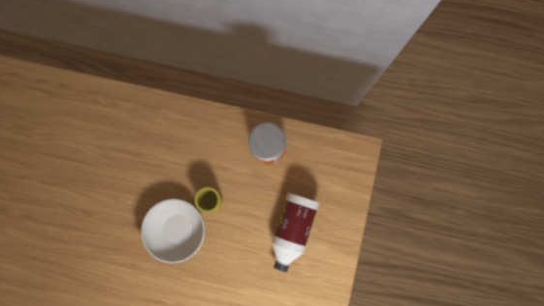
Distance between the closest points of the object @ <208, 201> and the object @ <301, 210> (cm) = 12.4 centimeters
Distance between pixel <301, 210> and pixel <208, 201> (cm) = 20.6 centimeters
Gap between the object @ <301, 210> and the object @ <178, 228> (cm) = 13.8 centimeters
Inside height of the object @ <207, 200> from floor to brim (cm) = 5.1 centimeters
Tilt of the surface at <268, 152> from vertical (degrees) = 89 degrees
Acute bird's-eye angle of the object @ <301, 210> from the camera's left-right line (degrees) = 72 degrees
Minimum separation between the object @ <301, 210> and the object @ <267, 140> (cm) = 6.8 centimeters
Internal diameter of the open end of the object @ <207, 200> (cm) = 4.2 centimeters
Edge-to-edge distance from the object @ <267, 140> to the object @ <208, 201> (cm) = 10.3 centimeters
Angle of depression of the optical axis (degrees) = 84 degrees
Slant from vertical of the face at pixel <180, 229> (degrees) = 90 degrees
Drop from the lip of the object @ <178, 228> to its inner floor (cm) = 3.9 centimeters
